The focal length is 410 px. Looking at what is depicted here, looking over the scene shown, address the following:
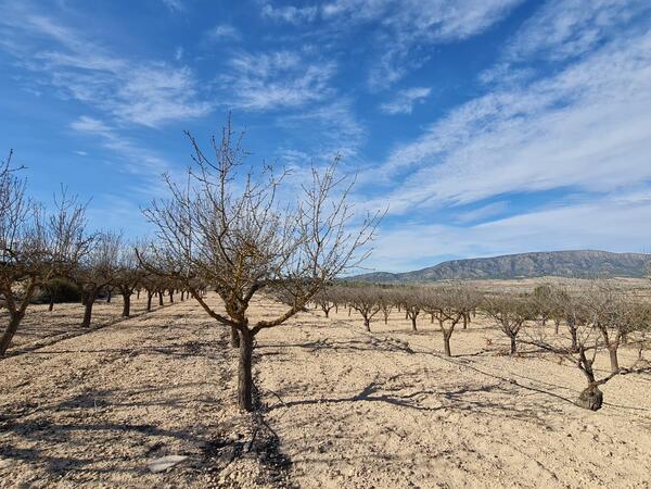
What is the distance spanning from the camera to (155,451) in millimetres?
5345

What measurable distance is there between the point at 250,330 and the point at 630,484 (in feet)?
19.6

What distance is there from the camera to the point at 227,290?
701 cm

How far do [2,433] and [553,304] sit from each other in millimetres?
21309

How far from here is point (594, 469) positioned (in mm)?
5316

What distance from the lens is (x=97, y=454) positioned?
515cm

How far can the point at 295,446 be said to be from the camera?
18.7ft

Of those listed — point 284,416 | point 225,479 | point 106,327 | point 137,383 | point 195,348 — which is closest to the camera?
point 225,479

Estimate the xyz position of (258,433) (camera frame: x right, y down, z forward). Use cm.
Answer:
(-98, 281, 615)

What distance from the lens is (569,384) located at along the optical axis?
41.5 feet

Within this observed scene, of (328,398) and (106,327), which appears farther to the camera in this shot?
(106,327)

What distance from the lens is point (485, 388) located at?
9.18 metres

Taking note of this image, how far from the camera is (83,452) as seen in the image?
5.20m

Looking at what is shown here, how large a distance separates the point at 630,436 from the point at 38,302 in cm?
3578

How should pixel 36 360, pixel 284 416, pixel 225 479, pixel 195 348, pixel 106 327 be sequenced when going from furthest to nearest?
pixel 106 327
pixel 195 348
pixel 36 360
pixel 284 416
pixel 225 479

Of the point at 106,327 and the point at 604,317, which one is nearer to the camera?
the point at 604,317

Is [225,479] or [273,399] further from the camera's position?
[273,399]

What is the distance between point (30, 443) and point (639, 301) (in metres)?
22.3

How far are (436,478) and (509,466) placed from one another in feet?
3.79

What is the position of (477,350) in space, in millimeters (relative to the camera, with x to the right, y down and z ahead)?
(7781, 5409, 20250)

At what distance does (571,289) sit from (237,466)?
78.7ft

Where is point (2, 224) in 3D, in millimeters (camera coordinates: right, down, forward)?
(-8992, -549, 12104)

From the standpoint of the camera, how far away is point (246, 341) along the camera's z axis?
23.5 feet
